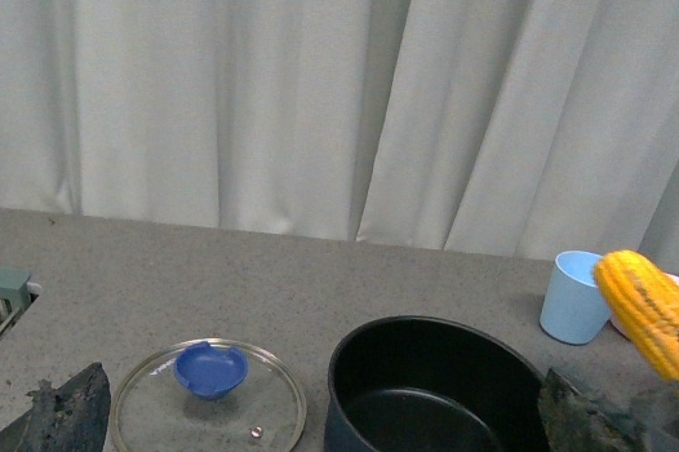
**Question:** sideways offset the pot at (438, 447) vs gripper
**Answer:** 12.8 cm right

**Question:** would 50 cm of forward travel leave the gripper short of the pot
(yes/no)
**Answer:** No

**Question:** How far is the corn from my fingertips?
**Answer:** 35.4 cm

**Question:** To line the tool tip up with the pot, do you move up or down in the image?
**Answer:** Down

